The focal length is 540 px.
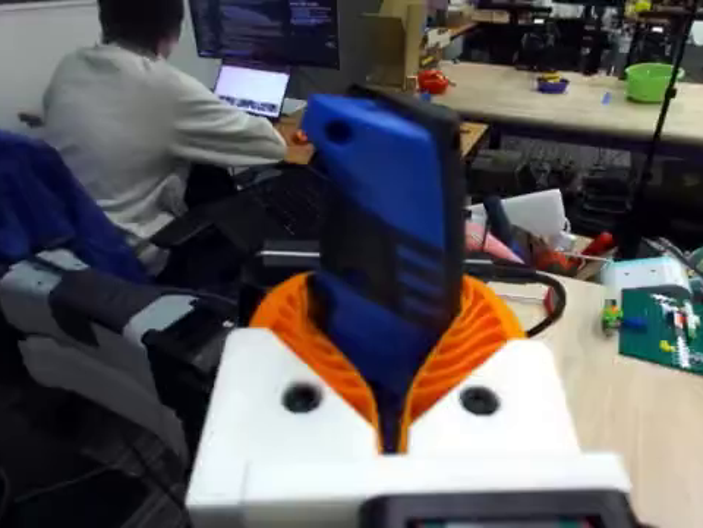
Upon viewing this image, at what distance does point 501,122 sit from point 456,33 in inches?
52.01

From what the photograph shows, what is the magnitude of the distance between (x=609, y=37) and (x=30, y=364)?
424.7 cm

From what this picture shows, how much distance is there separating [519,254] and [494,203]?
4.42 inches

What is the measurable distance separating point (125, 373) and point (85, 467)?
128.5 centimetres

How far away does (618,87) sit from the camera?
2.24 meters

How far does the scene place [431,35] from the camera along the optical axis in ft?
8.73

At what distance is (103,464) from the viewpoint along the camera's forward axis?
59.43 inches

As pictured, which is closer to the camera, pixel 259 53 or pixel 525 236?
pixel 525 236

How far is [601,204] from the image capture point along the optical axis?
244.2cm

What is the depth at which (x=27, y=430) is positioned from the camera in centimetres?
162.5

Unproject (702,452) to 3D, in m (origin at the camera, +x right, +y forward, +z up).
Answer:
(0.355, 0.531, -0.191)

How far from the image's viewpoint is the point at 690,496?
490 millimetres

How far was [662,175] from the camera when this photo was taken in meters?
2.14

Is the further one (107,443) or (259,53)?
(259,53)

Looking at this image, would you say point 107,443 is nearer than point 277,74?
Yes

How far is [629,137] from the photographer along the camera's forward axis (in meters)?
1.79

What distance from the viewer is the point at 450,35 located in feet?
9.22

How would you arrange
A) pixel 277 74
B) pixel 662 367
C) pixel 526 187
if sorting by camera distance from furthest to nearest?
pixel 526 187
pixel 277 74
pixel 662 367

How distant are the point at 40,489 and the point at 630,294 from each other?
1.50 meters

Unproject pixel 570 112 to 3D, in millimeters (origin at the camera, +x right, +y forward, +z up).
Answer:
(814, 1951, 565)

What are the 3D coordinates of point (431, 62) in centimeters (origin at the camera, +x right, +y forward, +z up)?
(37.6, 249.0, 94.8)

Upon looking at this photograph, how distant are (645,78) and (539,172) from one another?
733 mm

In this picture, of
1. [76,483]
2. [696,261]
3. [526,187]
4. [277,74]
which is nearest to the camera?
[696,261]
